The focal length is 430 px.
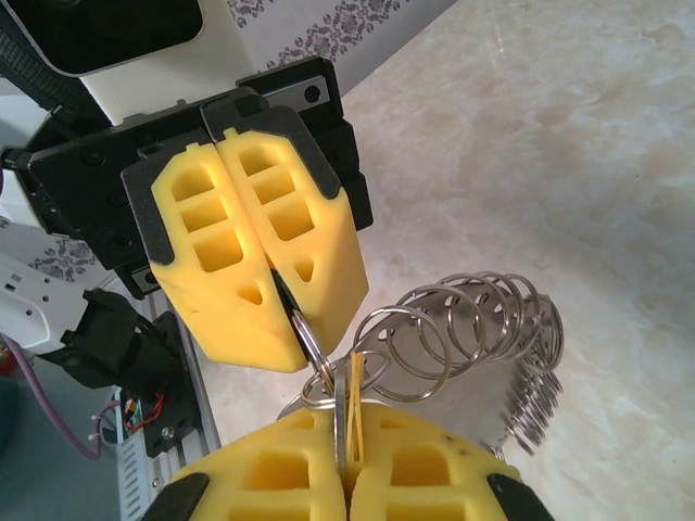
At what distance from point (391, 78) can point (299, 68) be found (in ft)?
1.930

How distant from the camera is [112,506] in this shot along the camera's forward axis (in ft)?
1.498

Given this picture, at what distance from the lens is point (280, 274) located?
0.315ft

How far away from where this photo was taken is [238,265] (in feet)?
0.318

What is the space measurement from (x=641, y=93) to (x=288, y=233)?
0.483 metres

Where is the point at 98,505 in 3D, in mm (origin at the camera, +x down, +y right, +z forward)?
(266, -276, 467)

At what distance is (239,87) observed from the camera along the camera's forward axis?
138 mm

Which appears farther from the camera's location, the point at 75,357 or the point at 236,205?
the point at 75,357

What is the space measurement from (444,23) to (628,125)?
0.407 meters

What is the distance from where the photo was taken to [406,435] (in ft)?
0.246

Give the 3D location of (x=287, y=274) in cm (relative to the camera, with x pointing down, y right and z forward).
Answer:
(0.2, -1.3, 9.6)

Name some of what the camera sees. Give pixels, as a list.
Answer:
- yellow key [353, 397]

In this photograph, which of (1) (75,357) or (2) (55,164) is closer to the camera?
(2) (55,164)

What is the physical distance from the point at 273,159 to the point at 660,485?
304mm

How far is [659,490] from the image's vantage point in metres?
0.259

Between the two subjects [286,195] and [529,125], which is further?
[529,125]

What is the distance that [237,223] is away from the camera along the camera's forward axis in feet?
0.337

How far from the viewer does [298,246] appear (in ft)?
0.326
